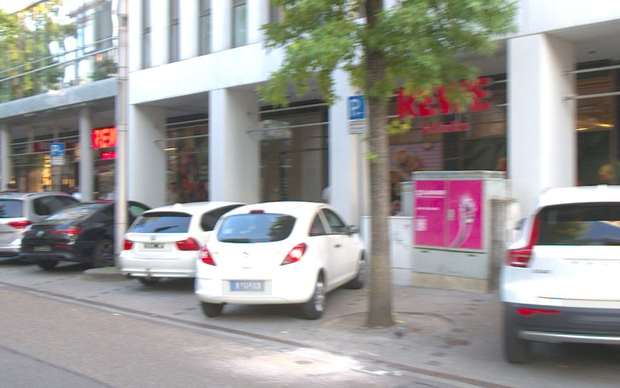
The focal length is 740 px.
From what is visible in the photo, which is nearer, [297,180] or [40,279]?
[40,279]

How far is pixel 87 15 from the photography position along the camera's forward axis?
22.4 meters

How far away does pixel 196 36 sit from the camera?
716 inches

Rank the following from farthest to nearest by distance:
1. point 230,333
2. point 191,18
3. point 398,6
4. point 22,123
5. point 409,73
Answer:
point 22,123, point 191,18, point 409,73, point 230,333, point 398,6

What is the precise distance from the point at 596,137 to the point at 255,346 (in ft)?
30.5

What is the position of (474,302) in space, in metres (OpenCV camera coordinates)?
(2.33, 1.47, 10.50)

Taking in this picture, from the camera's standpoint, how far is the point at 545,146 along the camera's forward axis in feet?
37.2

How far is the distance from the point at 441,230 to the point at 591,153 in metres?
4.53

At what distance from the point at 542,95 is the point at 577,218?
514cm

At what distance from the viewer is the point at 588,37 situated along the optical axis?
38.6 ft

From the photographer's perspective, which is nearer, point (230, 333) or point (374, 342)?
point (374, 342)

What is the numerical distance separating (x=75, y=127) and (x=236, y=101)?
13.6 m

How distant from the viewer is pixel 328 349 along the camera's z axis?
26.7ft

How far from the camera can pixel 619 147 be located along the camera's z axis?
46.7 feet

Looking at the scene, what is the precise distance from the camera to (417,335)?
887 cm

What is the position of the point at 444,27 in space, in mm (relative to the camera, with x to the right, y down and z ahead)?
(1600, -1890, 8814)

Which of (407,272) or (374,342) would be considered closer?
(374,342)

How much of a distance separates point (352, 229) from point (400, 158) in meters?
6.79

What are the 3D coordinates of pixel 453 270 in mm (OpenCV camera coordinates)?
(2265, 1152, 11731)

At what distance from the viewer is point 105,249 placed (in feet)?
51.0

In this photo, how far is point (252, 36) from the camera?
16388mm

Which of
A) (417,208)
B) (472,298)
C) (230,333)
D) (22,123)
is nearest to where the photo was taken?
(230,333)

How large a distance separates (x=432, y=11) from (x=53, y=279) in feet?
31.9
